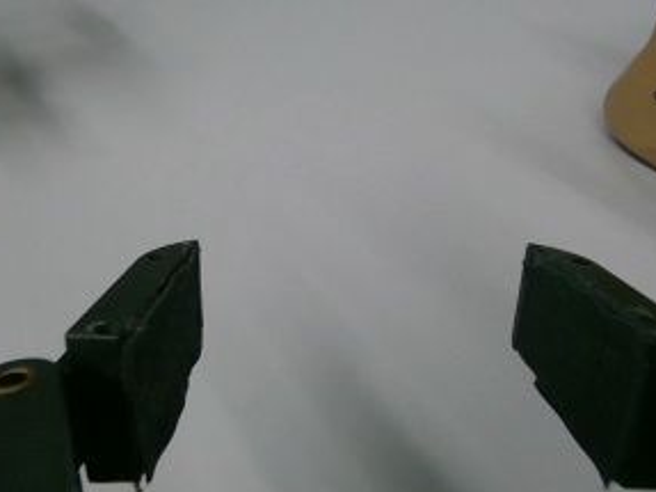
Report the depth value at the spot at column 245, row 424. Around 158 millimetres.
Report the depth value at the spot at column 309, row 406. Around 158 millimetres.
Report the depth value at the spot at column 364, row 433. Around 150 millimetres.
